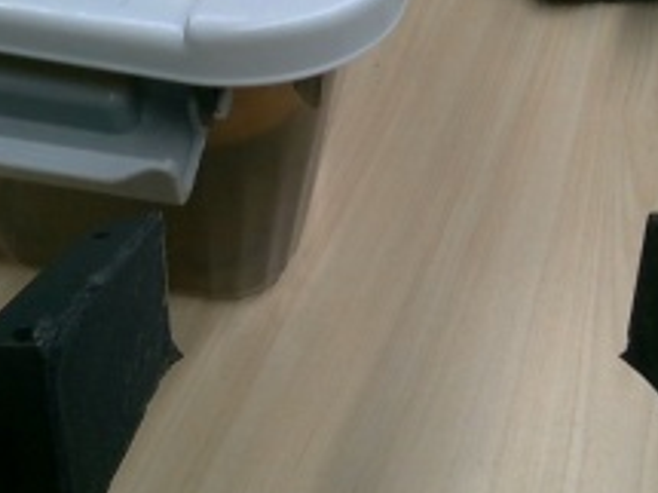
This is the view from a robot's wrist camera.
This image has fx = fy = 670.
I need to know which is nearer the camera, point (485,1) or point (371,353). Point (371,353), it seems.
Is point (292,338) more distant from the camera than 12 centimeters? Yep.
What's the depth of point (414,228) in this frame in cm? It's about 26.8 centimeters away.
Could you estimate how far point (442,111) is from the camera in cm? It's roughly 31.1 centimeters from the lens.
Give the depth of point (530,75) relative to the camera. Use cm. I'd estimate 33.3 centimeters.
